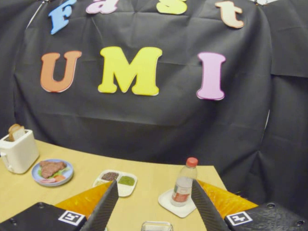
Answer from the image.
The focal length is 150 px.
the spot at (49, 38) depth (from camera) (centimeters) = 68.6
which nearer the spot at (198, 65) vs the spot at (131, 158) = spot at (198, 65)
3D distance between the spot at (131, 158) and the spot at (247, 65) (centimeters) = 99.6
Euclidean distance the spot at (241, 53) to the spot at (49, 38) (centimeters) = 127.7
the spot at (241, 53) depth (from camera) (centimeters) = 71.4
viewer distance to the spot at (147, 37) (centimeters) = 71.7
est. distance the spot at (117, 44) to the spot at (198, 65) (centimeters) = 47.3
